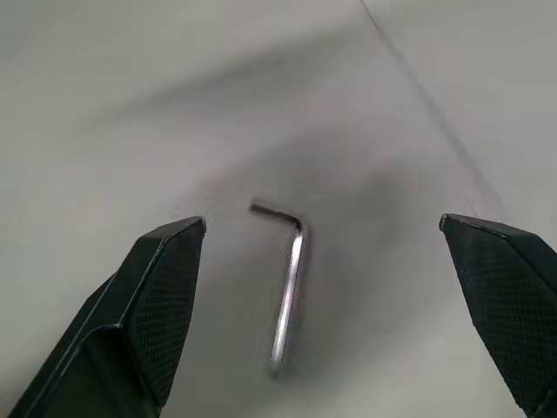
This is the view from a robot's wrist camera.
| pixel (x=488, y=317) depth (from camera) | 79 millimetres |
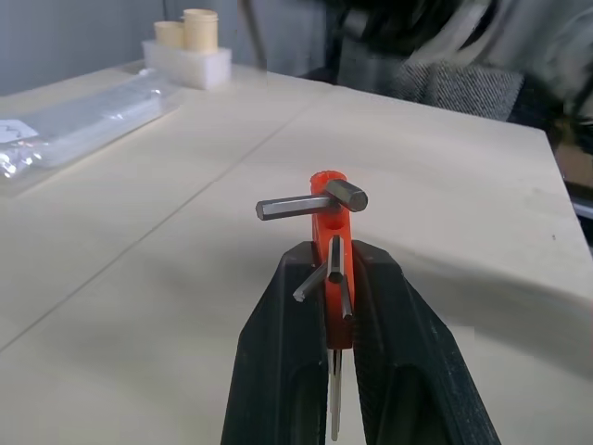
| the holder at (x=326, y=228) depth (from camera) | 85 millimetres |
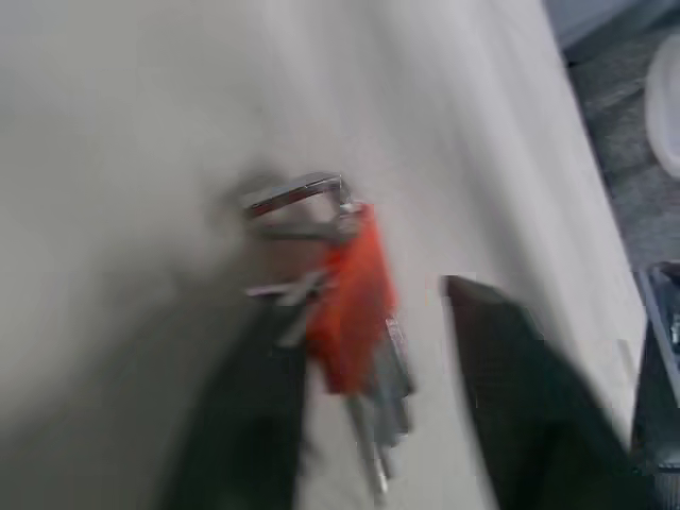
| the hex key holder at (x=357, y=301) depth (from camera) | 97 millimetres |
